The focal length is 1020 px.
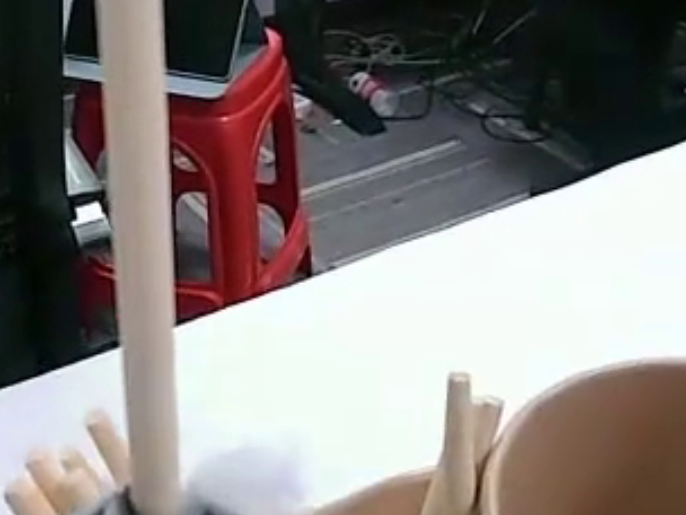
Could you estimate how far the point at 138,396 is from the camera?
12.5 centimetres

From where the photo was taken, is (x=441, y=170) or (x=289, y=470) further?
(x=441, y=170)

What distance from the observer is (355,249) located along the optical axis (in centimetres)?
184.3

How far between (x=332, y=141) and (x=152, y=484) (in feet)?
6.70

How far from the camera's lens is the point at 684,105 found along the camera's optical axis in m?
1.83

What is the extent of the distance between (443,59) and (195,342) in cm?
202.5

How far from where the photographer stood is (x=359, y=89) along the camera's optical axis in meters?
2.31

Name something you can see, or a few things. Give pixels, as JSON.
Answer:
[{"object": "upright chopstick", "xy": [132, 118]}]

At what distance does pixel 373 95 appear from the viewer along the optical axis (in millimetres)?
2285

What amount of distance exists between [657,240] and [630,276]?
0.109 feet

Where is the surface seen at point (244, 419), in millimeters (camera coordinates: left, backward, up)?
(40, -419, -67)

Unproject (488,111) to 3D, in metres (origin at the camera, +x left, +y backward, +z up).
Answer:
(-0.299, -2.216, 0.302)

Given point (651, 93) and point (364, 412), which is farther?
point (651, 93)

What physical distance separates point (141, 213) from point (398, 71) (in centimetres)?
229.5

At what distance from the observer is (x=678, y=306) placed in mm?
470

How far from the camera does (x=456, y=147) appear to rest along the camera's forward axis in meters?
2.11

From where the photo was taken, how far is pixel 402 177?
2.03 metres
